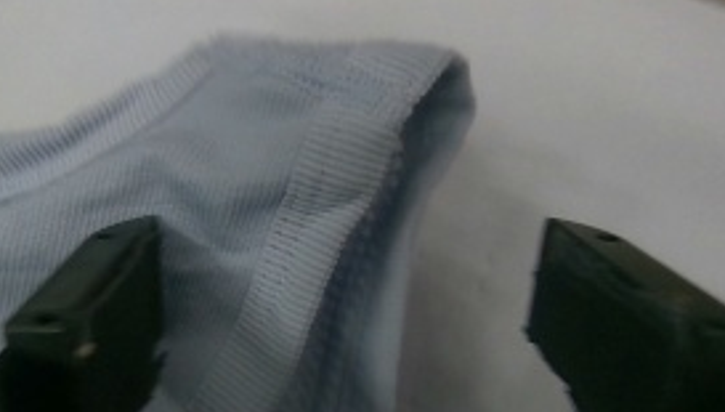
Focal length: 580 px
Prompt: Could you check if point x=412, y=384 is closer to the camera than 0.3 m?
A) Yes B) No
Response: A) Yes

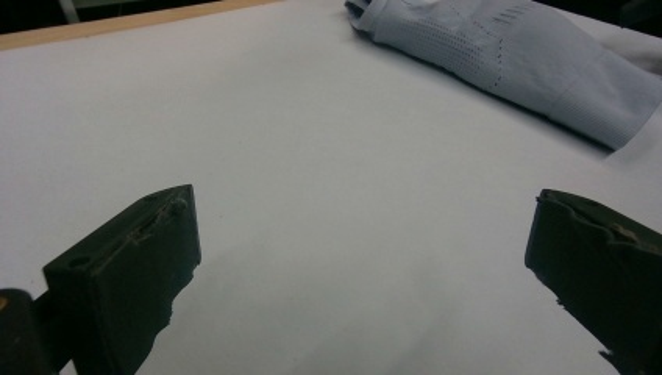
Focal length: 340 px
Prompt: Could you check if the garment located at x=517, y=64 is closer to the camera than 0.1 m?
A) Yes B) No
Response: B) No

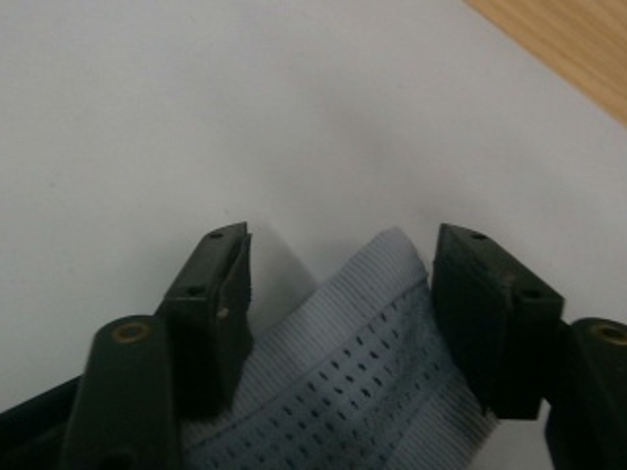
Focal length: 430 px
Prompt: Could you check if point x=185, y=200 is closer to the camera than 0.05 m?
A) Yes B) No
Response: B) No

